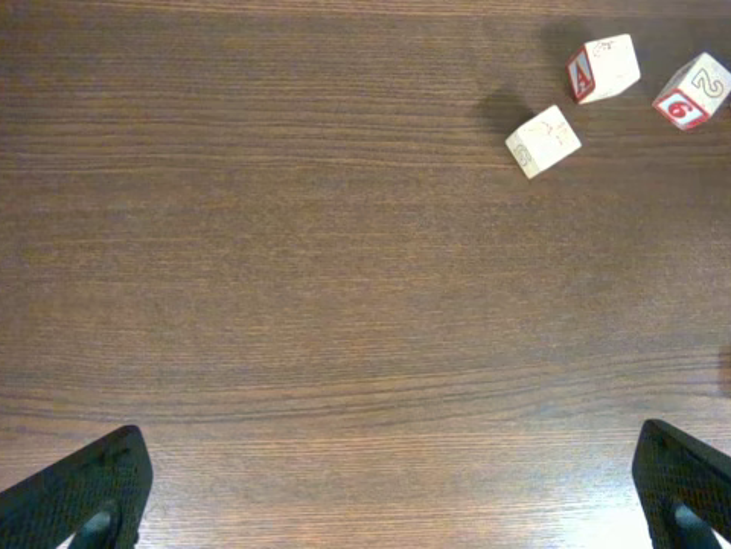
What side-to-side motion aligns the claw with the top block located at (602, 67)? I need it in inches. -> 5.1 in right
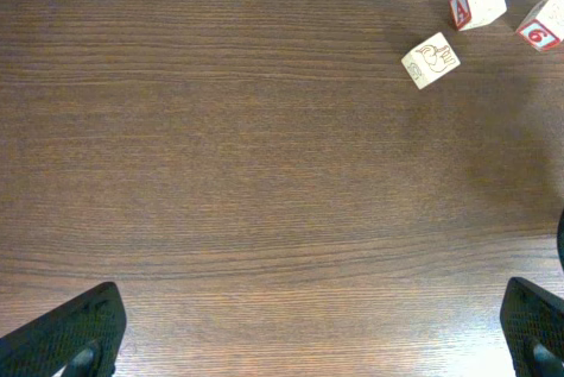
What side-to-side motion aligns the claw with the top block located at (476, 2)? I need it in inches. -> 5.1 in right
